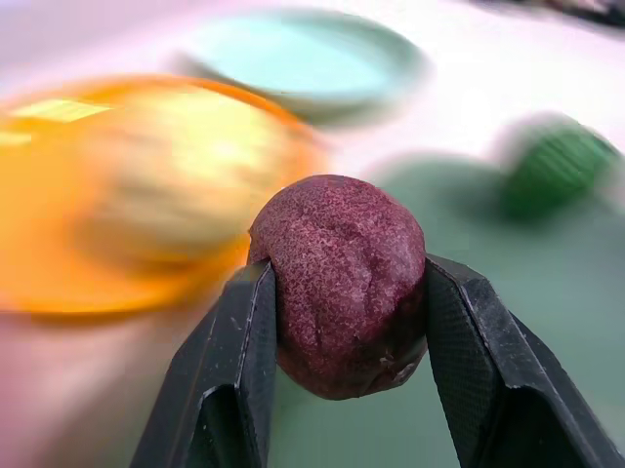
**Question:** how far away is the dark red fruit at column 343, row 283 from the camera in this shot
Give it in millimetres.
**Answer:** Looks like 89 millimetres.

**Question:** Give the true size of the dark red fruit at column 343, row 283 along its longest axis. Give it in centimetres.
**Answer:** It's 6.0 centimetres long.

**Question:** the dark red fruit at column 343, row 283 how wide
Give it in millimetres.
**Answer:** Roughly 38 millimetres.

